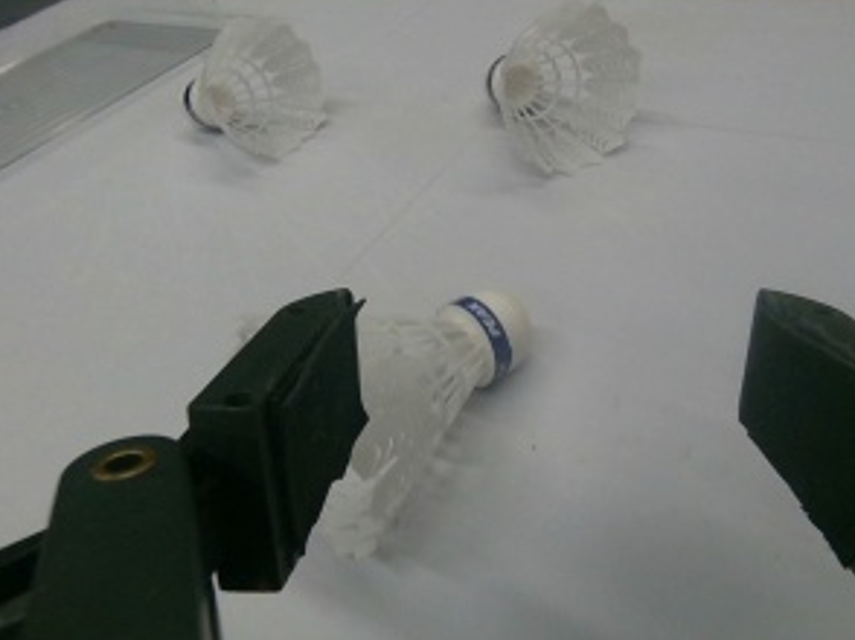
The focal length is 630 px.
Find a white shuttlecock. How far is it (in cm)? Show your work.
Pixel: (257, 91)
Endpoints: (209, 55), (323, 120)
Span in the image = sqrt((323 - 209)^2 + (120 - 55)^2) = 131 px
Actual span ≈ 6.3 cm
Depth = focal length * actual span / span in the image = 630 * 6.3 / 131 = 30.3 cm
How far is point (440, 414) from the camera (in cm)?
15.7
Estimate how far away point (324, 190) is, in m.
0.281
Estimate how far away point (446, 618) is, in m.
0.143
